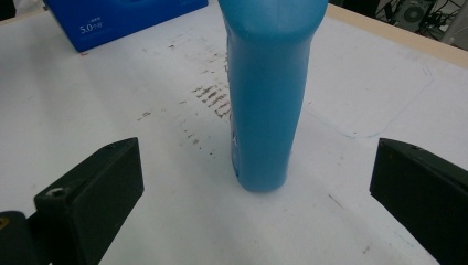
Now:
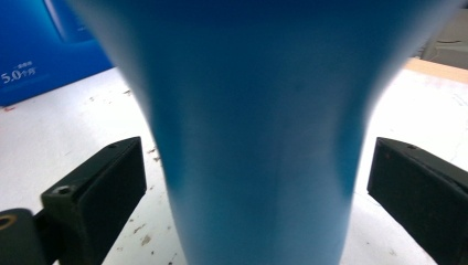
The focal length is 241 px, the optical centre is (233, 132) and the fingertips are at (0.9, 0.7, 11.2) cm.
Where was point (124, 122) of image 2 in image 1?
[171, 69]
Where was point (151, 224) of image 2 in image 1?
[198, 134]
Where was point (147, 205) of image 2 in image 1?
[194, 123]
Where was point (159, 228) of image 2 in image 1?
[203, 136]
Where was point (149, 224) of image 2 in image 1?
[196, 134]
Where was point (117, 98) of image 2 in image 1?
[164, 51]
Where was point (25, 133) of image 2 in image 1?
[98, 73]
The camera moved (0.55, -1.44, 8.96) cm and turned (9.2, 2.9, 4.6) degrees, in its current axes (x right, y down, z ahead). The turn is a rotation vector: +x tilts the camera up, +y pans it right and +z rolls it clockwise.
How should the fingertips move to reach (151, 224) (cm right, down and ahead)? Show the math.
In image 1: (198, 134)
Lens distortion: small
Without the rotation = (198, 134) rotated by (-9.2, -2.9, -4.6) degrees = (187, 177)
Shift in y = 177 - 224 = -47 px
Pixels from centre = 177 - 132 = 45 px
Depth = (focal length * move down - pixels from centre * move ahead) / shift = (241 * (-1.44) - 45 * 8.96) / (-47) = (-347.04 - 403.2) / (-47) = -750.24 / (-47) = 16.0 cm
Right of the camera = (x - centre x) * depth / focal length = (151 - 233) * 16.0 / 241 = -5.4 cm
Down from the camera = (y - centre y) * depth / focal length = (224 - 132) * 16.0 / 241 = 6.1 cm
Offset = (right, down, depth) - fingertips = (-5.4, 6.1, 16.0) - (0.9, 0.7, 11.2) = (-6.3, 5.4, 4.8) cm
Would the fingertips close on that exact spot? no
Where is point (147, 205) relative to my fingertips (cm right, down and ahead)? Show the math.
In image 1: (194, 123)
Lens distortion: small
Without the rotation = (194, 123) rotated by (-9.2, -2.9, -4.6) degrees = (182, 166)
Shift in y = 166 - 205 = -39 px
Pixels from centre = 166 - 132 = 34 px
Depth = (focal length * move down - pixels from centre * move ahead) / shift = (241 * (-1.44) - 34 * 8.96) / (-39) = (-347.04 - 304.64) / (-39) = -651.68 / (-39) = 16.7 cm
Right of the camera = (x - centre x) * depth / focal length = (147 - 233) * 16.7 / 241 = -6.0 cm
Down from the camera = (y - centre y) * depth / focal length = (205 - 132) * 16.7 / 241 = 5.1 cm
Offset = (right, down, depth) - fingertips = (-6.0, 5.1, 16.7) - (0.9, 0.7, 11.2) = (-6.9, 4.4, 5.5) cm
Would the fingertips close on that exact spot? no
